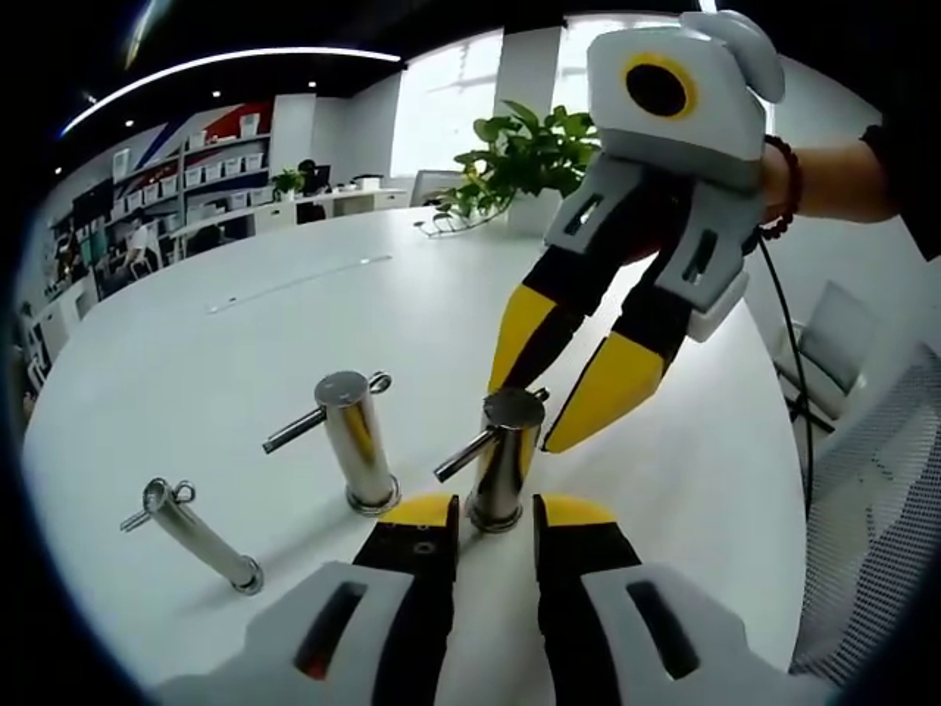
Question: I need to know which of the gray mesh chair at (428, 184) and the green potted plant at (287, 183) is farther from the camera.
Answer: The green potted plant

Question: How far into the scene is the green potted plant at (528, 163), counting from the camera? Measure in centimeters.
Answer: Approximately 60.5 cm

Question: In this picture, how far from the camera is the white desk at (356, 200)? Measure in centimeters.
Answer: Approximately 292.3 cm

